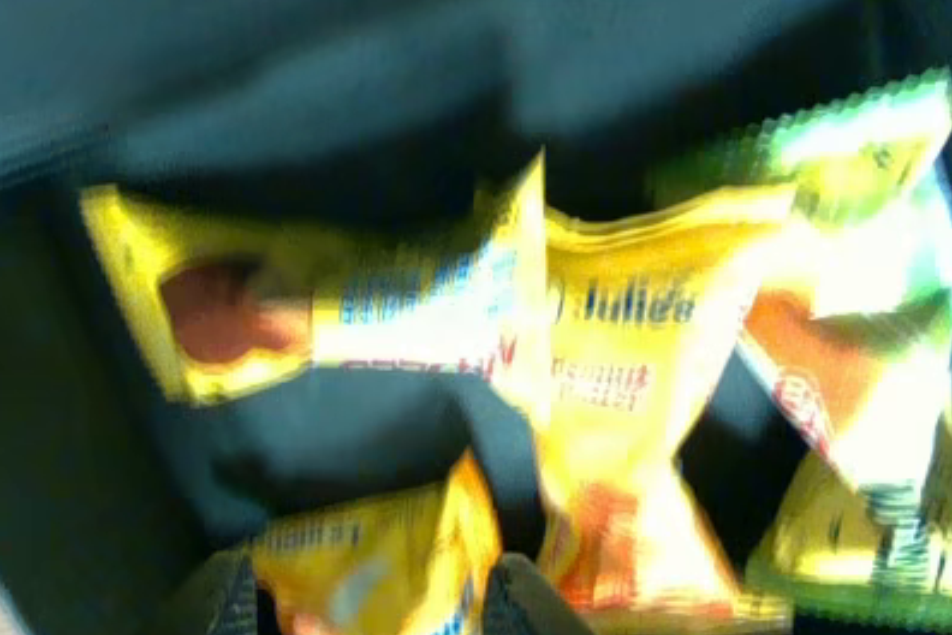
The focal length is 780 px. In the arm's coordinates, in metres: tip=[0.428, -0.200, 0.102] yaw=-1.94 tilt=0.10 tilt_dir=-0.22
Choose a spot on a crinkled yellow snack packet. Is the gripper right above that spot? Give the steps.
Crinkled yellow snack packet: at (253, 299)
Where the gripper would land: (365, 373)
Offset right in the image ≈ -0.023 m
Offset up in the image ≈ 0.013 m
Image right, in the arm's axes = (cos(yaw), sin(yaw)) = (cos(-1.94), sin(-1.94)) = (-0.361, -0.933)
Image up, in the arm's axes = (-sin(yaw), cos(yaw)) = (0.933, -0.361)
Move = offset right × image right + offset up × image up = -0.023 × (-0.361, -0.933) + 0.013 × (0.933, -0.361) = (0.020, 0.017) m
New position = tip + move = (0.428, -0.200) + (0.020, 0.017) = (0.448, -0.183) m
Distance to move = √(0.020² + 0.017²) = 0.026 m
Lined up (within 0.02 m)? 0.026 ≥ 0.02, so no
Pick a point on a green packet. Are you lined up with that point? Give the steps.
Green packet: at (921, 571)
Where the gripper would land: (365, 373)
Offset right in the image ≈ 0.118 m
Offset up in the image ≈ -0.041 m
Image right, in the arm's axes = (cos(yaw), sin(yaw)) = (cos(-1.94), sin(-1.94)) = (-0.361, -0.933)
Image up, in the arm's axes = (-sin(yaw), cos(yaw)) = (0.933, -0.361)
Move = offset right × image right + offset up × image up = 0.118 × (-0.361, -0.933) + (-0.041) × (0.933, -0.361) = (-0.081, -0.095) m
New position = tip + move = (0.428, -0.200) + (-0.081, -0.095) = (0.347, -0.295) m
Distance to move = √((-0.081)² + (-0.095)²) = 0.125 m
Lined up (within 0.02 m)? 0.125 ≥ 0.02, so no
